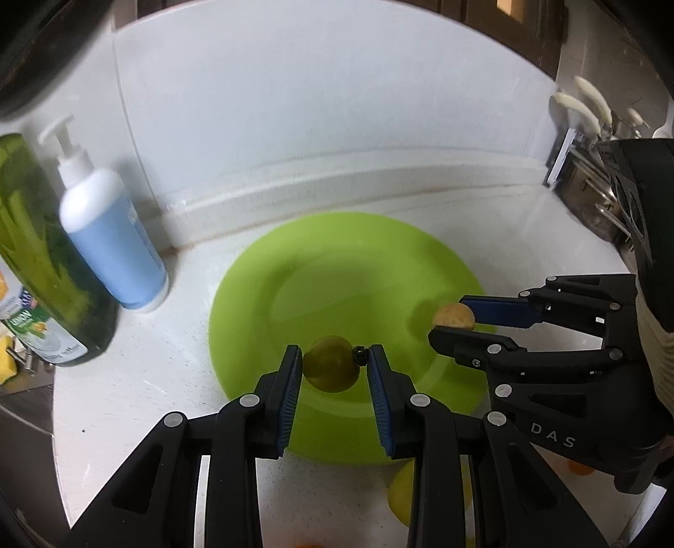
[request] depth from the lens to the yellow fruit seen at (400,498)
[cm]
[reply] About 9.4 cm
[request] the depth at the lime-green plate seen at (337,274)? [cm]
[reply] About 22.4 cm
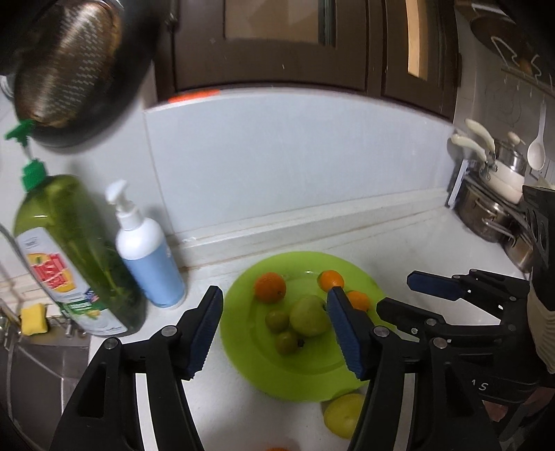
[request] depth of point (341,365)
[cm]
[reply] About 20.3 cm
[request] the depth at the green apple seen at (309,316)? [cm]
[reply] About 22.0 cm
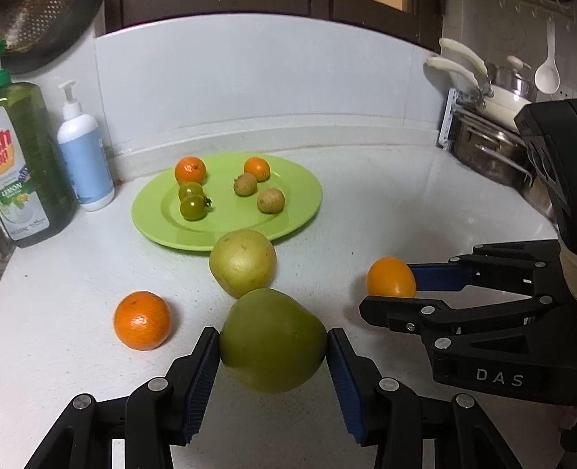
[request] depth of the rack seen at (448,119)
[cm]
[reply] About 54.1 cm
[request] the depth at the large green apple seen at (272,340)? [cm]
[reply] About 9.5 cm
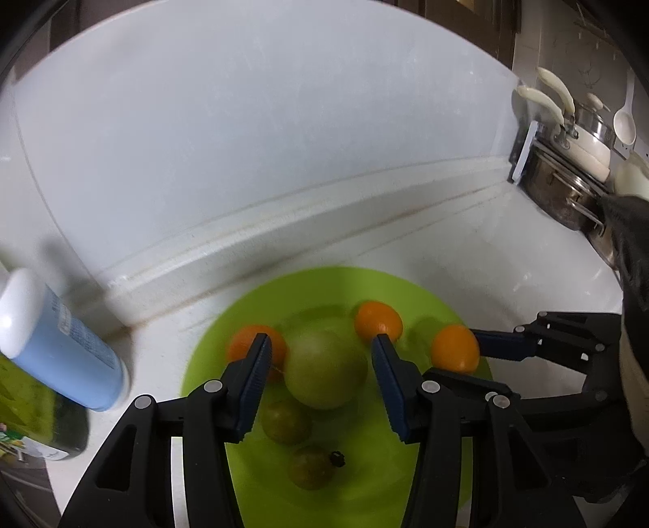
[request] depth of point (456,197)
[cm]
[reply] About 34.5 cm
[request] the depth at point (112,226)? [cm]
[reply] About 13.8 cm
